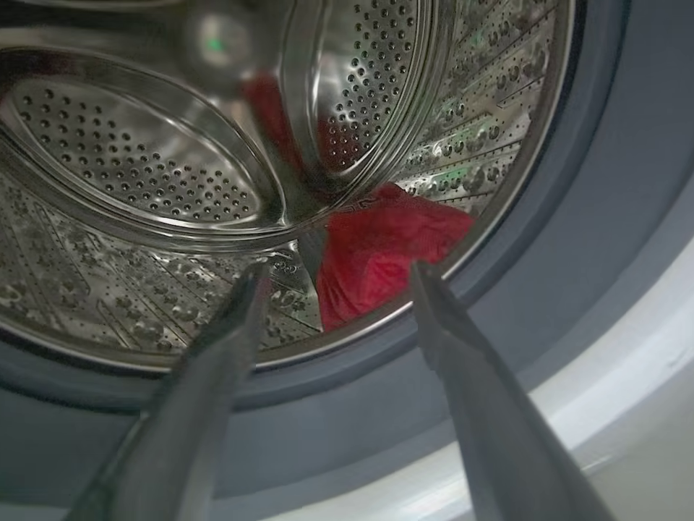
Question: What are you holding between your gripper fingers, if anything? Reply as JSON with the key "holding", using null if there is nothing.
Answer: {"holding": null}

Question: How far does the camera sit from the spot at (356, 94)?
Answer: Roughly 0.465 metres

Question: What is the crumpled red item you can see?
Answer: A piece of cloth or clothing

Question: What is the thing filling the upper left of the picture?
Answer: A metal washing machine drum

